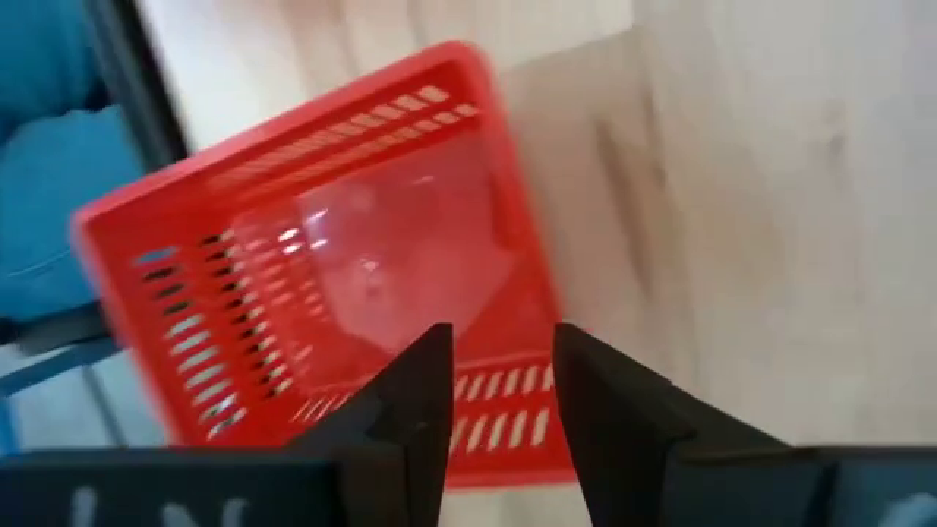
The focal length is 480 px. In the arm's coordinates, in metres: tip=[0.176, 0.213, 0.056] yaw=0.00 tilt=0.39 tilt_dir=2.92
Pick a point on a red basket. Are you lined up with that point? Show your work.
Red basket: at (333, 234)
Where the gripper would land: (566, 272)
Gap right in the picture ~ -0.094 m
Gap up in the picture ~ 0.006 m
Picture right, in the arm's axes = (cos(yaw), sin(yaw)) = (cos(0.00), sin(0.00)) = (1.000, 0.000)
Picture up, in the arm's axes = (-sin(yaw), cos(yaw)) = (0.000, 1.000)
Move = gap right * picture right + gap up * picture up = -0.094 * (1.000, 0.000) + 0.006 * (0.000, 1.000) = (-0.094, 0.006) m
Target = tip + move = (0.176, 0.213) + (-0.094, 0.006) = (0.082, 0.219) m
Length of the move = sqrt((-0.094)**2 + 0.006**2) = 0.094 m
Lined up (within 0.02 m)? 0.094 >= 0.02, so no
